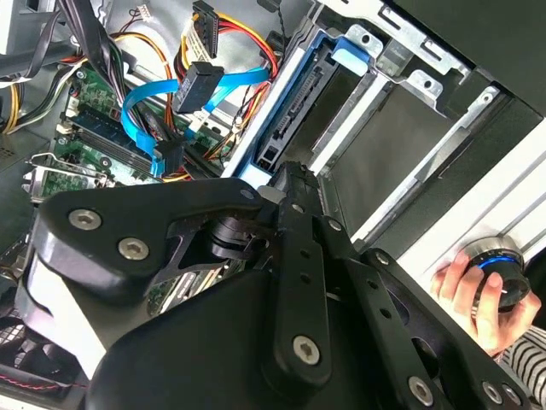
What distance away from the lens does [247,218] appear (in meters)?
0.11

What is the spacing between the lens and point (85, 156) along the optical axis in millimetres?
335

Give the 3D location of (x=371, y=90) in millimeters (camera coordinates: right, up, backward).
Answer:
(47, 54, -159)

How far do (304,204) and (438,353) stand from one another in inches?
2.52

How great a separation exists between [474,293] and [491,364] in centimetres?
32.3

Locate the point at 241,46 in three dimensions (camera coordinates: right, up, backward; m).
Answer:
(-0.025, 0.135, -0.291)

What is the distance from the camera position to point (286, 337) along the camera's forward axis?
0.06 m

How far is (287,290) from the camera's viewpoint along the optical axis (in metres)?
0.07

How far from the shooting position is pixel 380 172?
0.809 ft

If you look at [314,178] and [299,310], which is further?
[314,178]

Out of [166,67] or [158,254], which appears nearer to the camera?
[158,254]

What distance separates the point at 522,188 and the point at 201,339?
407mm

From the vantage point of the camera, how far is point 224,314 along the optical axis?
0.07 metres

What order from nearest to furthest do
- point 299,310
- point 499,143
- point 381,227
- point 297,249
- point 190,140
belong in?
point 299,310 < point 297,249 < point 499,143 < point 381,227 < point 190,140

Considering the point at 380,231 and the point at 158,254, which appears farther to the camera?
the point at 380,231

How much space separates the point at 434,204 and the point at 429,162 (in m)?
0.02

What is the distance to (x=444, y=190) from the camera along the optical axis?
16.4cm

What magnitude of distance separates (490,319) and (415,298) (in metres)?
0.33

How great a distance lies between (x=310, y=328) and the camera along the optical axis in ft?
0.22

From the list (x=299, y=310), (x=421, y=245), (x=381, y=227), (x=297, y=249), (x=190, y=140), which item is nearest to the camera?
(x=299, y=310)

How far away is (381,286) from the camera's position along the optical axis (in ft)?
0.31

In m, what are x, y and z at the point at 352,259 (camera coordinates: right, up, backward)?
(0.027, -0.018, -0.110)

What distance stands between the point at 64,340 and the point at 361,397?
60 millimetres
